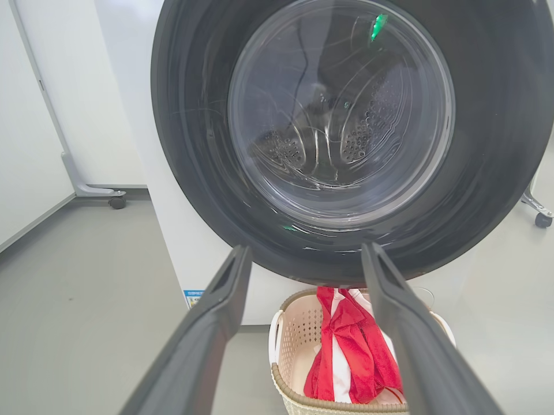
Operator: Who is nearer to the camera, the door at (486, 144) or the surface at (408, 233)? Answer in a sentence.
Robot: Of the door at (486, 144) and the surface at (408, 233), nearest the camera position is the door at (486, 144).
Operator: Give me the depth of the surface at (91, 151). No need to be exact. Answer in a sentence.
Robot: The z-distance from the camera to the surface at (91, 151) is 1.04 m.
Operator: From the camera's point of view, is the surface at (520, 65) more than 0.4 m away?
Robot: no
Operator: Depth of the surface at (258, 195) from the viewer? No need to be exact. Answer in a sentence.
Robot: From the viewpoint of this photo, the surface at (258, 195) is 0.45 m away.
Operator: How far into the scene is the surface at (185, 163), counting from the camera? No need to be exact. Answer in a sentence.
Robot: The range from the camera to the surface at (185, 163) is 0.42 m.
